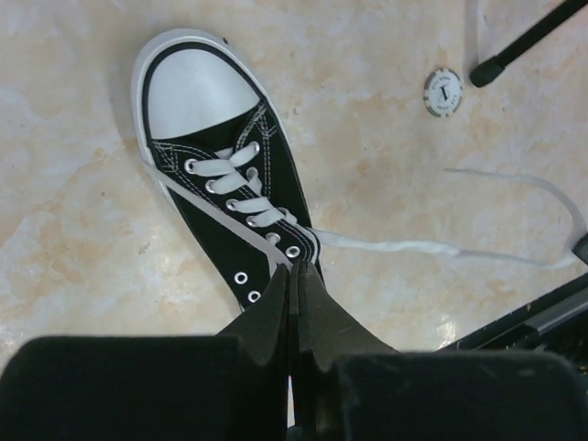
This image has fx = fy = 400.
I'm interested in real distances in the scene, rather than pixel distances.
Between the point at (137, 147) and the point at (54, 138), the distance is 0.047 m.
The 3D distance between the point at (393, 169) and the point at (73, 185) comes to 0.240 m.
The picture puts the point at (214, 40) at a depth of 0.234 m.
